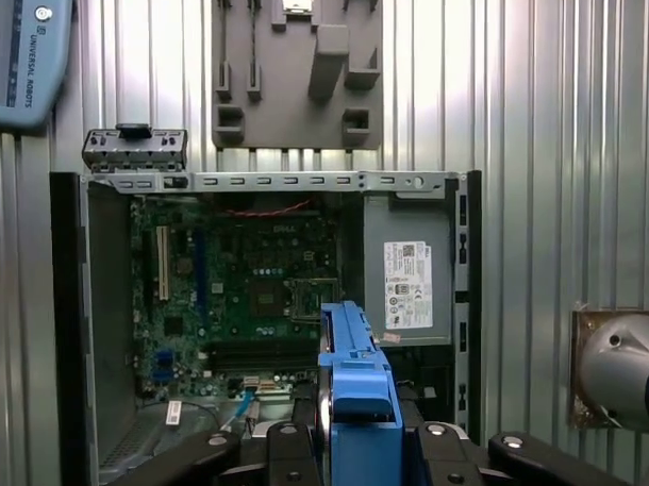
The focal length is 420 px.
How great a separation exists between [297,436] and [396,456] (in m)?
0.030

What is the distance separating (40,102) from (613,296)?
29.24 inches

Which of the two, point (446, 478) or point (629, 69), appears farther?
point (629, 69)

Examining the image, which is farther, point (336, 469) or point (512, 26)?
point (512, 26)

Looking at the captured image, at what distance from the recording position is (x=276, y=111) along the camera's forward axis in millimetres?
509

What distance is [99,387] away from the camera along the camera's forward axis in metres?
0.361

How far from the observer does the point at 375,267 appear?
14.61 inches

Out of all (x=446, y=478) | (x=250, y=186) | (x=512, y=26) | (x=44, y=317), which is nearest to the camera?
(x=446, y=478)

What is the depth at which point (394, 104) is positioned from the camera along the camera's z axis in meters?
0.530

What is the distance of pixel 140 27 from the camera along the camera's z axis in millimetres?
500

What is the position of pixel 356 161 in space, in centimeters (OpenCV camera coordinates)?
(4.0, -10.2, 52.7)

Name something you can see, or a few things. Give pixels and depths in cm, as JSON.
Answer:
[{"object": "disk", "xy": [351, 372], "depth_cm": 13.3}]

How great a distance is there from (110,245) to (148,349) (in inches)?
5.79

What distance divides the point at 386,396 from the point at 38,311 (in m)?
0.522

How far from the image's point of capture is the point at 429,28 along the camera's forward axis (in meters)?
0.533

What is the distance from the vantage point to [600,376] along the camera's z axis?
1.711 feet

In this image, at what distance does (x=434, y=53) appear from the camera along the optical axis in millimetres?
534

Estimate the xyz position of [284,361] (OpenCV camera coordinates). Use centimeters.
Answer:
(-4.8, 14.1, 50.1)
